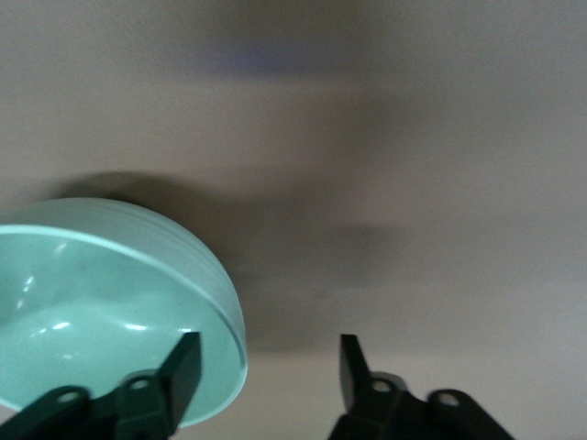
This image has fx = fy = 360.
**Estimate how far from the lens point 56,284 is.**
18.2 centimetres

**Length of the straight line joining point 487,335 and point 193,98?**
22.2 centimetres

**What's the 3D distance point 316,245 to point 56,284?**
13.7 centimetres

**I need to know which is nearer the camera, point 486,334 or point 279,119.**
point 279,119

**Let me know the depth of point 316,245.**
18.6 centimetres

